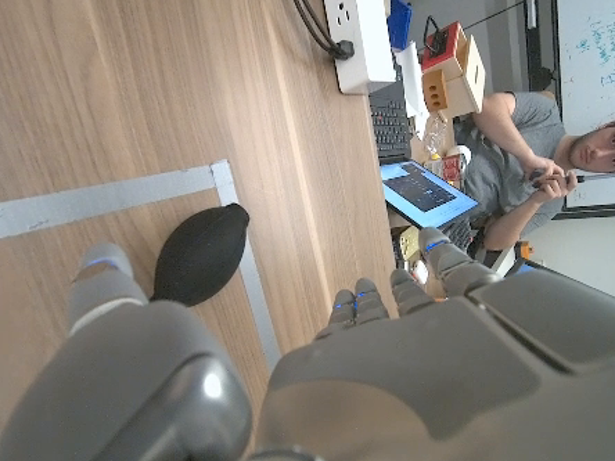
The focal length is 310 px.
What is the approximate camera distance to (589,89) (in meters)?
1.400

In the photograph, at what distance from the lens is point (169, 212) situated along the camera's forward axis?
24.1 centimetres

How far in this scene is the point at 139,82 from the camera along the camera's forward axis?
0.754ft

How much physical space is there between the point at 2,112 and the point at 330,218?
11.73 inches

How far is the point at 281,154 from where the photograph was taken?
1.085ft

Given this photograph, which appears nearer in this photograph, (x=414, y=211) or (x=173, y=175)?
(x=173, y=175)

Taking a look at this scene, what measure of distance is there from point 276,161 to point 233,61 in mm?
93

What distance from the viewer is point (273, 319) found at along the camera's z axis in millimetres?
313

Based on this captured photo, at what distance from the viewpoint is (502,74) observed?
1637 millimetres

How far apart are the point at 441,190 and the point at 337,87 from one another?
0.414 meters

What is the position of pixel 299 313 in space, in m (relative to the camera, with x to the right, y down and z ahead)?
(-0.009, 0.086, 0.340)

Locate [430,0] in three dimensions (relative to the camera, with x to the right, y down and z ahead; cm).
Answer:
(67.3, -116.3, 176.0)

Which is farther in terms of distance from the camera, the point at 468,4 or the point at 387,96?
the point at 468,4

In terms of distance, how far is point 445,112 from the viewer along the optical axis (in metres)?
0.994

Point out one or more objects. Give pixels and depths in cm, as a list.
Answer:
- power strip (359, 28): 36.8 cm
- dark bulb (200, 252): 21.0 cm

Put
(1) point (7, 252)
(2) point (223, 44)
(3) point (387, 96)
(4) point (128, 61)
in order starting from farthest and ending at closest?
(3) point (387, 96)
(2) point (223, 44)
(4) point (128, 61)
(1) point (7, 252)

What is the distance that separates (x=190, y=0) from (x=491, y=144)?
1313 millimetres

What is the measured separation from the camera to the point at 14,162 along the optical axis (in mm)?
177
